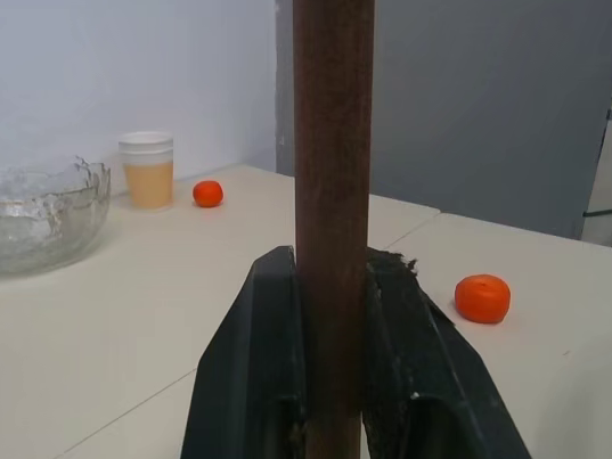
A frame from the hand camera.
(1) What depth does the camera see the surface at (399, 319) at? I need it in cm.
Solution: Around 7.0 centimeters.
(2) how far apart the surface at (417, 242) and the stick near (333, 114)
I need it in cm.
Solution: I get 50.7 centimeters.
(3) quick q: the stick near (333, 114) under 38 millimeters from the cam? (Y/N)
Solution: N
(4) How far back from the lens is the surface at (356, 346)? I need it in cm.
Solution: Somewhere near 7.9 centimeters.
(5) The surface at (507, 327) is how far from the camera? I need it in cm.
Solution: About 38.3 centimeters.
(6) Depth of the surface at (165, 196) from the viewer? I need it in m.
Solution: Looks like 0.632 meters.
